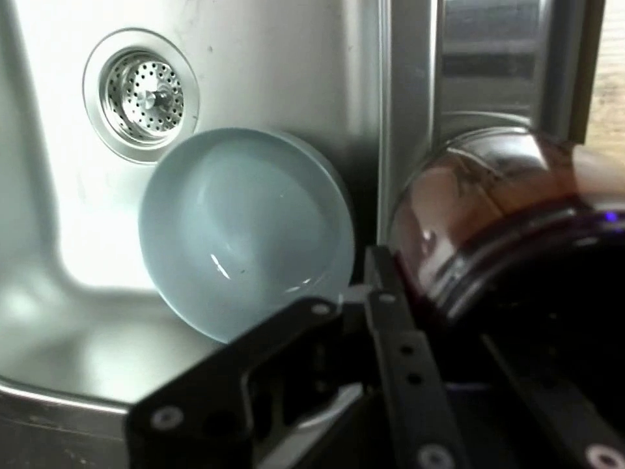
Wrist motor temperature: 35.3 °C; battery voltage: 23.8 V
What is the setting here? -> This is a close view of a metal kitchen sink.
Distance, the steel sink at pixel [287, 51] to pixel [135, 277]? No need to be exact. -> 261 mm.
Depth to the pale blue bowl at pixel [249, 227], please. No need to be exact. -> 426 mm.
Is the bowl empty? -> Yes, it looks empty.
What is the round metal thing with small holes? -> It is a drain strainer.
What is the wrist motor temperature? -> The wrist motor temperature is 35.3 °C.
